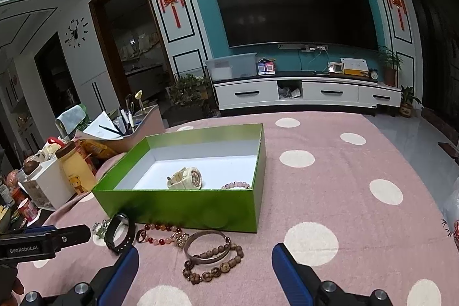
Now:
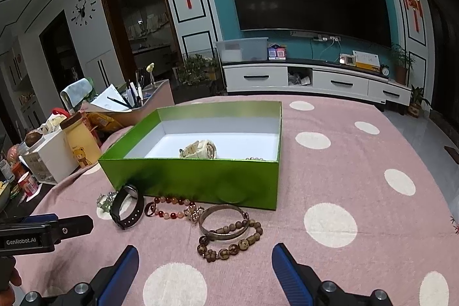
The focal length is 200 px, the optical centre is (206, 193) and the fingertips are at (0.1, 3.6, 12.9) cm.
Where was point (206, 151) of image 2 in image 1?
[191, 178]
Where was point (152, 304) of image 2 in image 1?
out of view
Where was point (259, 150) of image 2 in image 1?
[243, 173]
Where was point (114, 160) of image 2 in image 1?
[106, 191]
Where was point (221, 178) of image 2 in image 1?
[205, 205]
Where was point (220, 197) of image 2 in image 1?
[204, 222]
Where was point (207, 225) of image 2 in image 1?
[192, 249]
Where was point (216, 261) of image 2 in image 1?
[200, 283]
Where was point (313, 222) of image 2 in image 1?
[293, 243]
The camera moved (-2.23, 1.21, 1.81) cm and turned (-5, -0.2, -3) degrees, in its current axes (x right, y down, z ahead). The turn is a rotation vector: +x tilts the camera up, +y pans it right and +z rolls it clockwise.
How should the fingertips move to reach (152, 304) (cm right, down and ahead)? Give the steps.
Same point in image 1: out of view, so can't triangulate
Estimated depth ≈ 18.3 cm
Right of the camera ≈ -5.8 cm
Down from the camera ≈ 11.7 cm
Offset = (right, down, depth) - fingertips = (-5.8, 11.7, 18.3) - (0.1, 3.6, 12.9) = (-5.9, 8.1, 5.4) cm
Between the fingers? no
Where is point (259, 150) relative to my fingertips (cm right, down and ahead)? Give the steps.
Same point in image 1: (243, 173)
Lens distortion: too large to triangulate
Estimated depth ≈ 34.4 cm
Right of the camera ≈ 9.4 cm
Down from the camera ≈ -7.8 cm
Offset = (right, down, depth) - fingertips = (9.4, -7.8, 34.4) - (0.1, 3.6, 12.9) = (9.3, -11.4, 21.5) cm
Between the fingers? no
